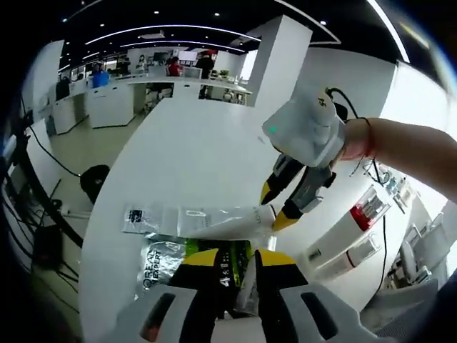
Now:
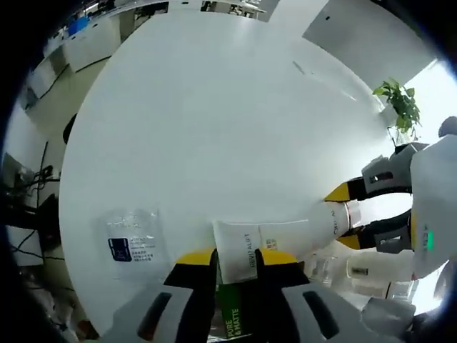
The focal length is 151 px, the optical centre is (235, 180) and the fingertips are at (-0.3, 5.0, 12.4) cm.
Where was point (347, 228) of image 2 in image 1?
[273, 219]
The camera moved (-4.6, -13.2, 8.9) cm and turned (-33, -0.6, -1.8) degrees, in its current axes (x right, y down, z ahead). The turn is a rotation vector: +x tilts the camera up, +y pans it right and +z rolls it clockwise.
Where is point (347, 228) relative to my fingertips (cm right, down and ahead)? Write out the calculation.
In image 1: (273, 219)
Lens distortion: too large to triangulate
Estimated depth ~ 13.4 cm
Right of the camera ~ 13.1 cm
Down from the camera ~ 5.6 cm
Offset = (right, down, depth) - fingertips = (13.1, 5.6, 13.4) - (-0.3, 5.0, 12.4) = (13.4, 0.6, 1.0) cm
If I closed now, would that point be between the fingertips? no
